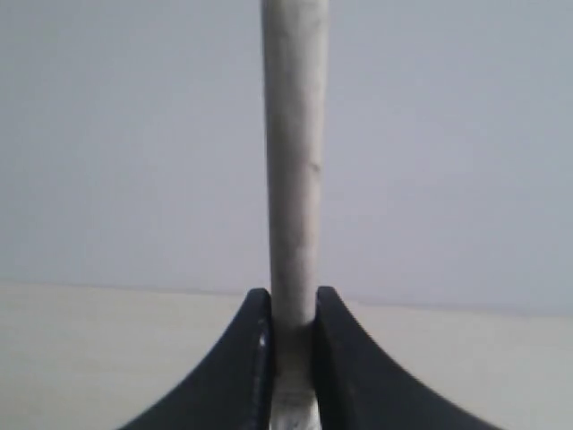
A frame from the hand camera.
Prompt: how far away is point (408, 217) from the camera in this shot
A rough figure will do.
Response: 384 millimetres.

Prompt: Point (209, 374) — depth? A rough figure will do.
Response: 77 millimetres.

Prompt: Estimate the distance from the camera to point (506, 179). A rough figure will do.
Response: 350 millimetres.

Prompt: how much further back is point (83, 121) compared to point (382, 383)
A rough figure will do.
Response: 286 millimetres.

